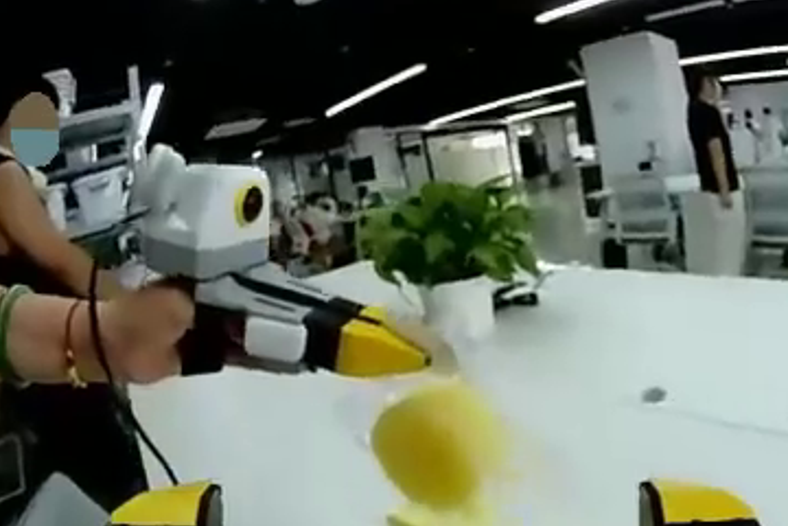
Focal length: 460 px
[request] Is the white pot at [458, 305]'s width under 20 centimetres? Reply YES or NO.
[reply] YES.
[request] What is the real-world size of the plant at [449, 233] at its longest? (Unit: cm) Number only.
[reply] 34.3
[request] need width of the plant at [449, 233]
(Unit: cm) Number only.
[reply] 18.6
